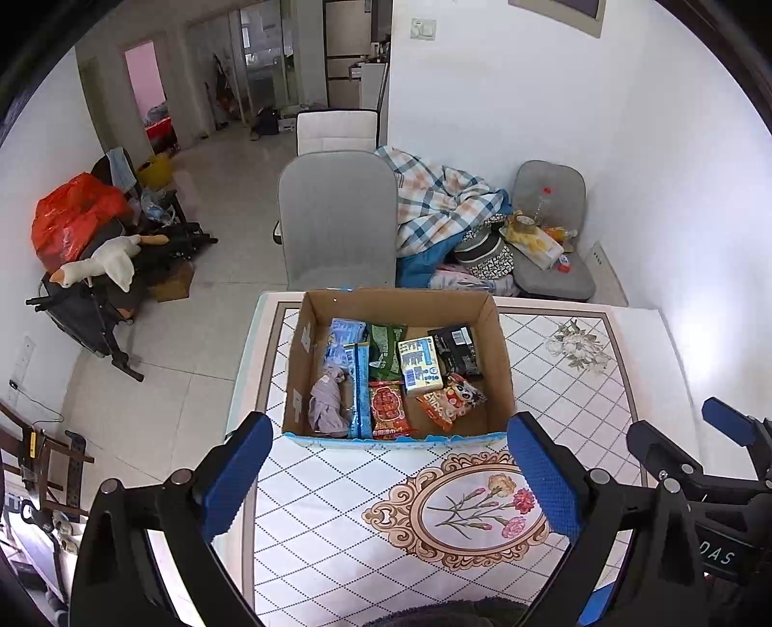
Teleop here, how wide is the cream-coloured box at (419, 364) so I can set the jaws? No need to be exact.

About 6 cm

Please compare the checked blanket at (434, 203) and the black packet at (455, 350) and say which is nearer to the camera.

The black packet

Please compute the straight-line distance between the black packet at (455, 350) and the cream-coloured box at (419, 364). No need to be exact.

About 9 cm

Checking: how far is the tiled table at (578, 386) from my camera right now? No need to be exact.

About 53 cm

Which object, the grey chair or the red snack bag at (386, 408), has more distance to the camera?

The grey chair

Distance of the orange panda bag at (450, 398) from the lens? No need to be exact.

About 47 cm

